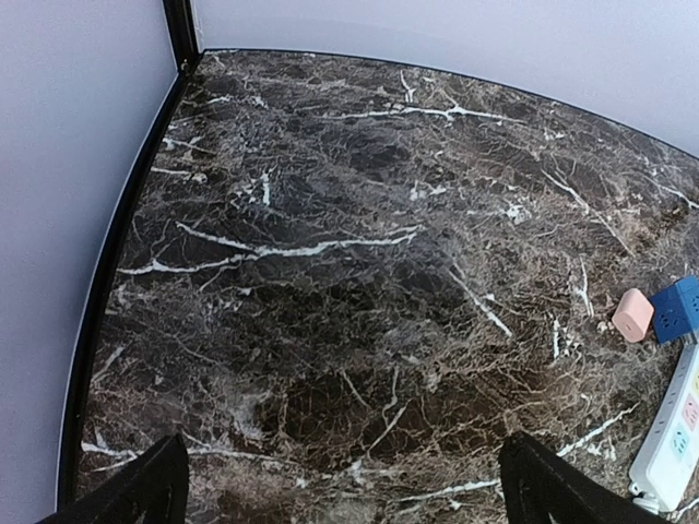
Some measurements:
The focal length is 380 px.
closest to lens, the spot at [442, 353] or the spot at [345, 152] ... spot at [442, 353]
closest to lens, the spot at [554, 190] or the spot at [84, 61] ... spot at [84, 61]
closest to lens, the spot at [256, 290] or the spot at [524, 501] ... spot at [524, 501]
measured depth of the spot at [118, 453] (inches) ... 9.4
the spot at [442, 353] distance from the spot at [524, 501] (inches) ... 9.1
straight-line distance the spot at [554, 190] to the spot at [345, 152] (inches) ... 10.2
